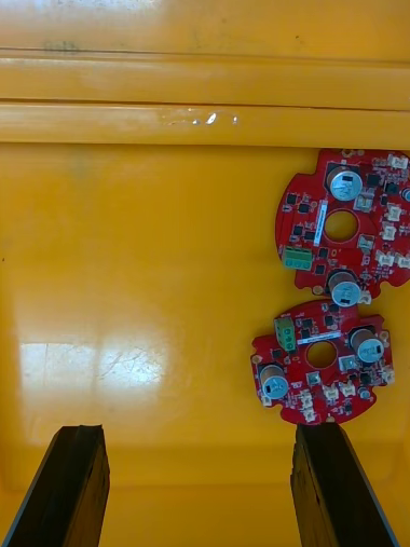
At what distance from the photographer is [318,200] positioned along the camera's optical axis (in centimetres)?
23.8

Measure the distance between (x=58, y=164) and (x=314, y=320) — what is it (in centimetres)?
18.0

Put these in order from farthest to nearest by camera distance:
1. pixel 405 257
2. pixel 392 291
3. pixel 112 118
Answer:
pixel 392 291 > pixel 405 257 > pixel 112 118

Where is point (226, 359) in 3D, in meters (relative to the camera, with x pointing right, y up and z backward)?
(0.014, -0.057, -0.290)

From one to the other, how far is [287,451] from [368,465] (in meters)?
0.068

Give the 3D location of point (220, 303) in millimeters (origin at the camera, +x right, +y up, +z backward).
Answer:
(10, -19, -271)

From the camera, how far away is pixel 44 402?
0.300 m

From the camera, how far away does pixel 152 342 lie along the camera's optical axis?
28.1cm

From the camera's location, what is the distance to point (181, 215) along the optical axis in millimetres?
244

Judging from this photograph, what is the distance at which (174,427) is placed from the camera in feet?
1.029

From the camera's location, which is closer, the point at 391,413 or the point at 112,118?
the point at 112,118

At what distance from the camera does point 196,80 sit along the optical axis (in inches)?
6.04

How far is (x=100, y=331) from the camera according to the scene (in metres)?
0.276

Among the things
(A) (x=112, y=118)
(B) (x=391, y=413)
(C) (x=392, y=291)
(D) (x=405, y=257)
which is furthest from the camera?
(B) (x=391, y=413)

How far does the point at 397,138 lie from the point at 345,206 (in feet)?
0.244

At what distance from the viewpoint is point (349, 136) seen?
6.49 inches

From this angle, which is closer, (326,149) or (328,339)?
(326,149)

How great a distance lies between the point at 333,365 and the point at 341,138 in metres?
0.165

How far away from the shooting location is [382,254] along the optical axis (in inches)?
9.59

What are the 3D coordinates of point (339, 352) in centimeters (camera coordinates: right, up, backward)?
(8.6, -5.0, -27.8)

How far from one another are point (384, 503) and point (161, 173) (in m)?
0.301

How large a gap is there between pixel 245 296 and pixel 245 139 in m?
0.125

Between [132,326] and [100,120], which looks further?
[132,326]
